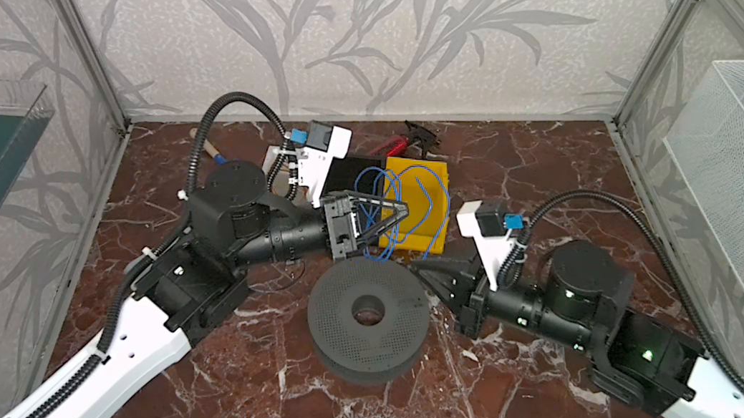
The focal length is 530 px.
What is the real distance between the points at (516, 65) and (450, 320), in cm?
59.0
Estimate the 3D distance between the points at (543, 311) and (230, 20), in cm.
82.1
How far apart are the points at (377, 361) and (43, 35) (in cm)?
83.9
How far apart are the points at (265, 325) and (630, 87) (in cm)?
95.3
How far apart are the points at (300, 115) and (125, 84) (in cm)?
40.2
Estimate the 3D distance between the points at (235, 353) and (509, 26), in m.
0.829
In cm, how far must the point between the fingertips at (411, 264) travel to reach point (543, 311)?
15.9
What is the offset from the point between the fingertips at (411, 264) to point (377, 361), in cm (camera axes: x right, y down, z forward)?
-3.1, 18.3, 17.5
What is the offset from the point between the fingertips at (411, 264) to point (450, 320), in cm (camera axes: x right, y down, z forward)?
10.2, 15.3, 28.8
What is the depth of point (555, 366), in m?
0.877
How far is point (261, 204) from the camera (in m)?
0.495
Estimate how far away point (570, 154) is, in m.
1.174
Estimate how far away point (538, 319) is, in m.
0.558
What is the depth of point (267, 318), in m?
0.927
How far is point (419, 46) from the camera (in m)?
1.141
